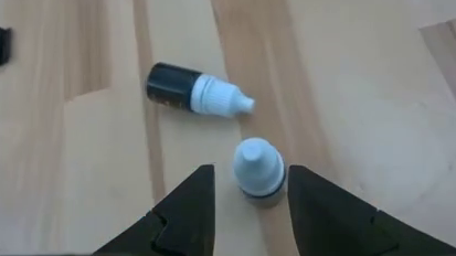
1. Which way would you flick the white cap at column 258, row 166, left or right from the camera's view, to shrink its gap to the bottle at column 183, row 88?
left
2. To line the white cap at column 258, row 166 up horizontally with the bottle at column 183, row 88 in the image, which way should it slide, right or left?
left
